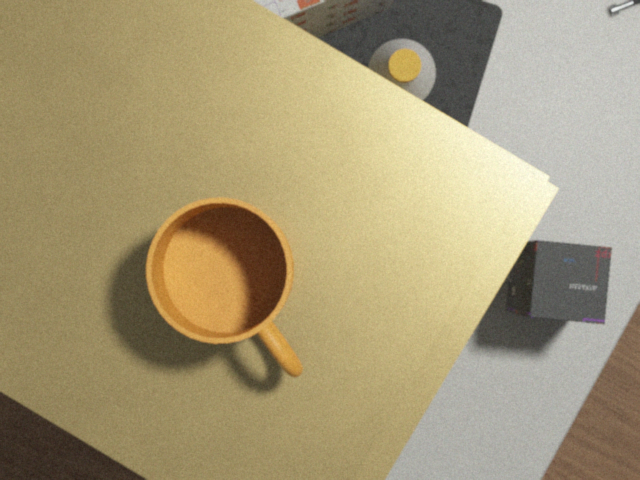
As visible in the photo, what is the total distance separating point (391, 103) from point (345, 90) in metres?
0.030

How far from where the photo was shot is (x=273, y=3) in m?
1.461

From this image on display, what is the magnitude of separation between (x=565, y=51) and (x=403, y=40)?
23.0 centimetres

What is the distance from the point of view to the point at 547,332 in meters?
1.679

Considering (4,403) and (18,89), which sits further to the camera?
(4,403)

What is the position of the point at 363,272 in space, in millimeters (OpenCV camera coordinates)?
(28, 21, 1024)

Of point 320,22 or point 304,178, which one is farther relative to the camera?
point 320,22

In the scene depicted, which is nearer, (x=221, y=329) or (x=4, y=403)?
(x=221, y=329)

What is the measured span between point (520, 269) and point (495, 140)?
16.3 cm

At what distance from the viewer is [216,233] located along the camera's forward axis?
102.1cm

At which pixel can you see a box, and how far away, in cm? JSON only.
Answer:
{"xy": [560, 282], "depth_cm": 148.8}

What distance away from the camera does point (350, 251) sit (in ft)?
3.362

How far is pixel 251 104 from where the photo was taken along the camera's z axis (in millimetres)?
1026

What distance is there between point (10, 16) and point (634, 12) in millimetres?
846

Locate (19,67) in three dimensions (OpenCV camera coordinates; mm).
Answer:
(-191, -110, 1026)

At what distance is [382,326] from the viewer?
102.4cm

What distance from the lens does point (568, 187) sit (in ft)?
5.514

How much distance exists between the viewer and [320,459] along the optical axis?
1023 mm
